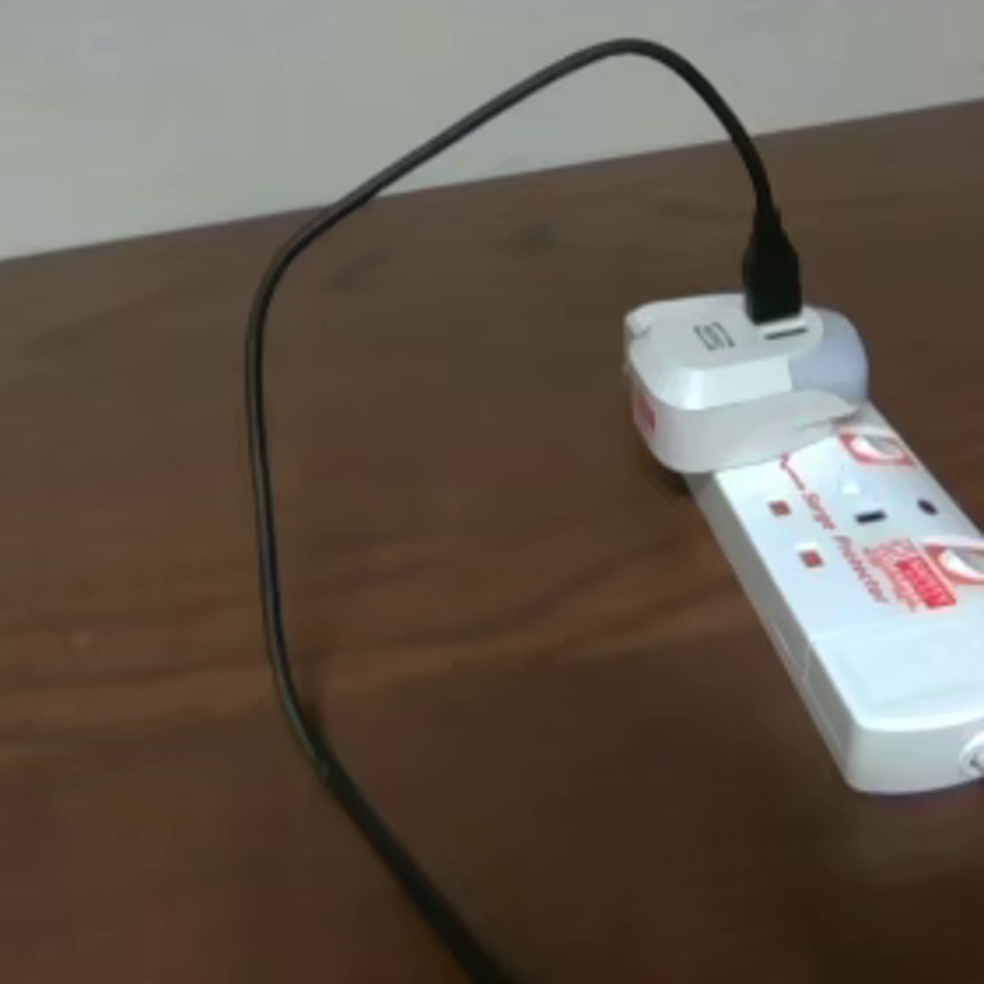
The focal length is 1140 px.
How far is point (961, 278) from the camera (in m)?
0.479
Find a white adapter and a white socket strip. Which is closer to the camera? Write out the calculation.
White adapter: pixel (744, 390), depth ≈ 34.0 cm
White socket strip: pixel (915, 635), depth ≈ 28.0 cm
Comparison: 28.0 < 34.0
Answer: white socket strip
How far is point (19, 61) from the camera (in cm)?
56.0
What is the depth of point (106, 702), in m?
0.325
